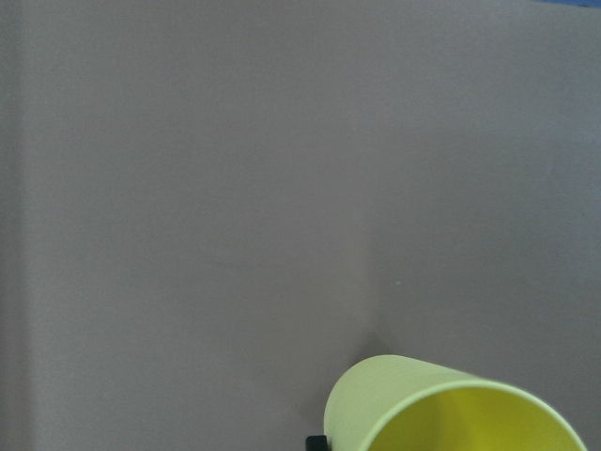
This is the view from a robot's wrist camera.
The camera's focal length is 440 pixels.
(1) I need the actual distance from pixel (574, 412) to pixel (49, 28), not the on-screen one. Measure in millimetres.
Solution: Just about 319 millimetres.
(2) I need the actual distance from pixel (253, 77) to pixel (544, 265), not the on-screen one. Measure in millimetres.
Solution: Just about 176 millimetres.
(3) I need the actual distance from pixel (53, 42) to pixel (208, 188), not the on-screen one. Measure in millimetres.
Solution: Just about 99 millimetres.
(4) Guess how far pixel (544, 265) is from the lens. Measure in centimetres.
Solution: I'd estimate 22.5 centimetres.
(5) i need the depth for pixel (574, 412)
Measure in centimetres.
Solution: About 22.2 centimetres.
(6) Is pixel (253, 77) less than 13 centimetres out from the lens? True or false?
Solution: False.
